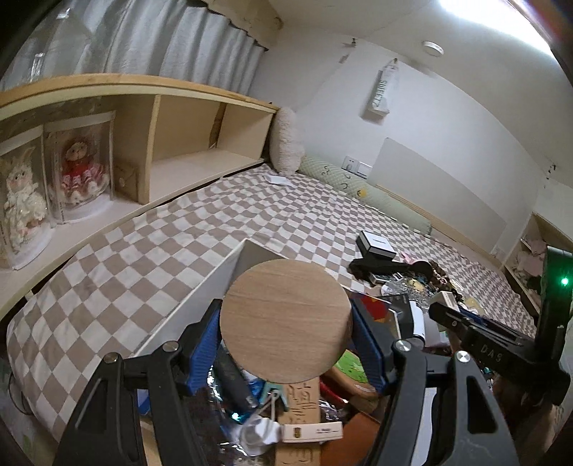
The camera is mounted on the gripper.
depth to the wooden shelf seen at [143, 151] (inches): 13.9
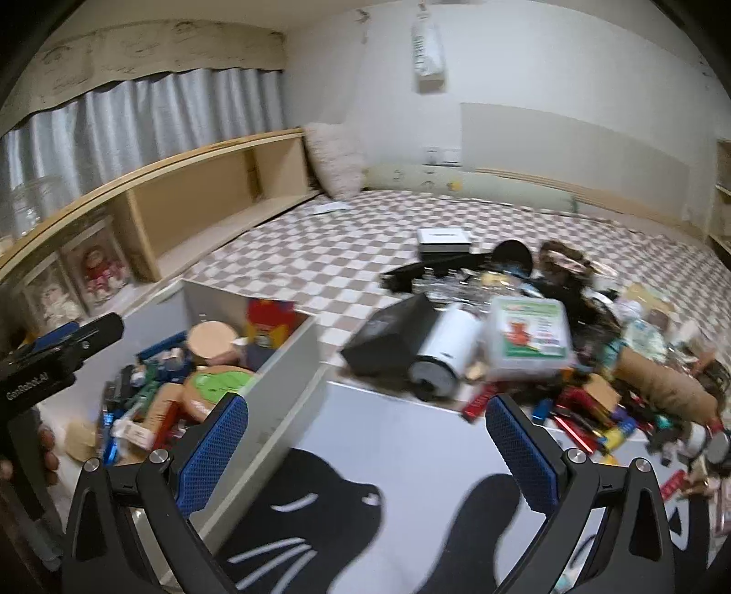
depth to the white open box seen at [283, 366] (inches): 9.7
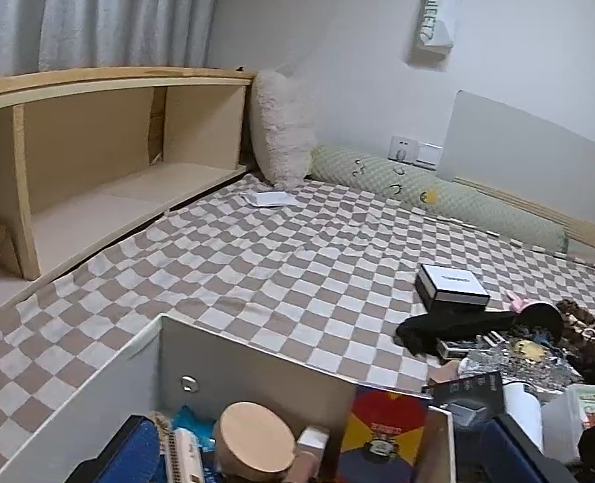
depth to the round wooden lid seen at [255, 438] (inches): 10.4
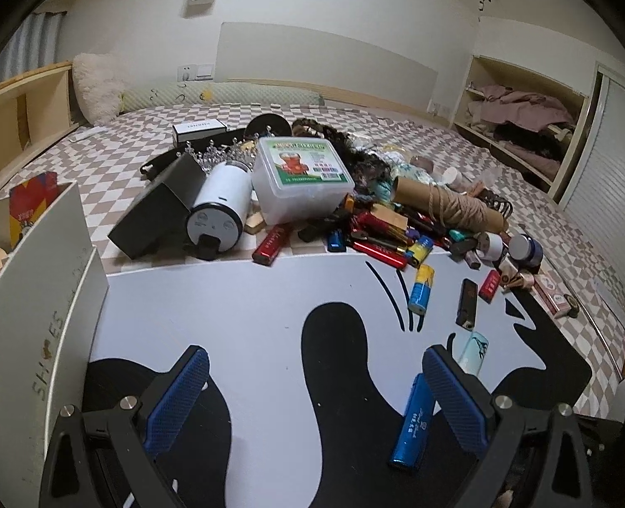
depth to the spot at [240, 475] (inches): 4.3
